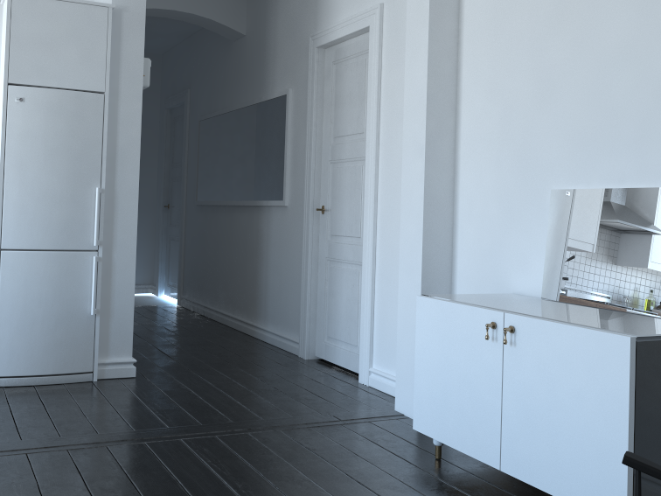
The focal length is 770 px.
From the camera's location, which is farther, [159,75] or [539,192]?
[159,75]

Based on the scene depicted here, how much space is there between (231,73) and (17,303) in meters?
3.66

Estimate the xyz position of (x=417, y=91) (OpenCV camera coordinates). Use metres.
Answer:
(0.48, -0.87, 4.24)

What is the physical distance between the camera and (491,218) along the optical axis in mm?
3999

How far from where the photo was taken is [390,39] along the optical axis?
15.9ft

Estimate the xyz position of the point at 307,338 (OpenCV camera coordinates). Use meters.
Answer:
(-0.18, 0.68, 5.84)

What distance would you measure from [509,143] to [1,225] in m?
2.97

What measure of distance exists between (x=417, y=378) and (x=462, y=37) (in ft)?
6.17

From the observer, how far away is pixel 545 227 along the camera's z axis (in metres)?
3.66

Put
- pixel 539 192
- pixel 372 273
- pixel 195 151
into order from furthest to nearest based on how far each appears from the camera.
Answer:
1. pixel 195 151
2. pixel 372 273
3. pixel 539 192

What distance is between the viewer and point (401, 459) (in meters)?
3.57

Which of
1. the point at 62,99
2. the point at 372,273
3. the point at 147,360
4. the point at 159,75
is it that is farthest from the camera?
the point at 159,75

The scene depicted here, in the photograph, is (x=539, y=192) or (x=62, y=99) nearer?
(x=539, y=192)

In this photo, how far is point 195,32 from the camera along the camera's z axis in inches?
335

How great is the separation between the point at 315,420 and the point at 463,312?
1232mm

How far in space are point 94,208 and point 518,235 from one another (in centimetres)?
256

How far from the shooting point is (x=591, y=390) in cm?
269

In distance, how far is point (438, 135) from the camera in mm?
4208

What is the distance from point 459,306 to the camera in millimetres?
3322

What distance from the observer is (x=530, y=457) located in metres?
2.95

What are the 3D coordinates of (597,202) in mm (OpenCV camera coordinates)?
(1142, -199, 3368)

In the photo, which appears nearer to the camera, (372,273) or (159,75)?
(372,273)

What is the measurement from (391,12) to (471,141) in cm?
123
